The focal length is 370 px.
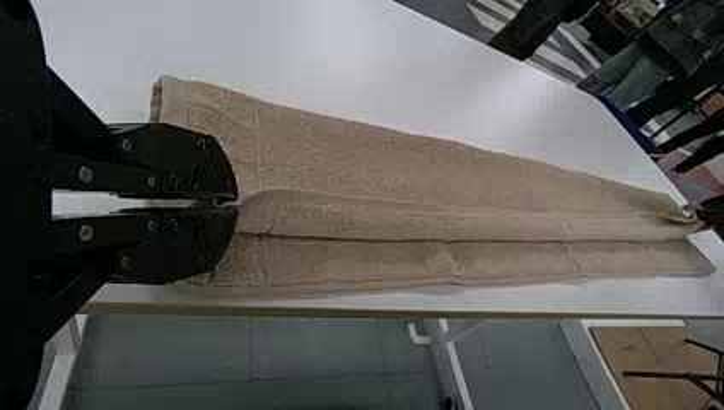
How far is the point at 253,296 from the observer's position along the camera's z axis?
22.5 centimetres

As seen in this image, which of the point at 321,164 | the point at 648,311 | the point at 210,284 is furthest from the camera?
the point at 648,311

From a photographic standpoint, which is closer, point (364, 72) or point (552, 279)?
point (552, 279)

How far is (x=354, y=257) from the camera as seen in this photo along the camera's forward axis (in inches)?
10.95

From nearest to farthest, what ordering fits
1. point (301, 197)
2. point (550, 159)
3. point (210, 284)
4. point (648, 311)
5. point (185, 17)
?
1. point (210, 284)
2. point (301, 197)
3. point (185, 17)
4. point (648, 311)
5. point (550, 159)

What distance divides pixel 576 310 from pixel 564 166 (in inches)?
11.53

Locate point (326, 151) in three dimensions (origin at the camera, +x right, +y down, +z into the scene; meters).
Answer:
(-0.030, -0.045, 0.319)

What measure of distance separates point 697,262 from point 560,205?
304 millimetres

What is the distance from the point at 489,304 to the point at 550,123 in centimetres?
49.2

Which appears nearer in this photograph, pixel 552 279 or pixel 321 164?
pixel 321 164

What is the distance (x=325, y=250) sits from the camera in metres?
0.27

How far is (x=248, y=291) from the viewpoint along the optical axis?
0.23m

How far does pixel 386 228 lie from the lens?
0.969 ft

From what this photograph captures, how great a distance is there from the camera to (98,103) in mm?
257

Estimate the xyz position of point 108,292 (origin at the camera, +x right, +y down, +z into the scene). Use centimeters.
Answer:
(-13.2, 4.7, 19.1)

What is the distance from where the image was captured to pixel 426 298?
0.29m

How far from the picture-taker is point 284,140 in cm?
29.9

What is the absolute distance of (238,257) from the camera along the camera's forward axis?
23.4 centimetres

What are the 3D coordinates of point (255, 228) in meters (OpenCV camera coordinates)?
(-0.070, 0.016, 0.244)

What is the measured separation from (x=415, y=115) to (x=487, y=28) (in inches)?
179.83

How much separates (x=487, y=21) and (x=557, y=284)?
4.94 meters

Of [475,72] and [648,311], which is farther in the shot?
[475,72]

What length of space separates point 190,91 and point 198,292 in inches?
5.83
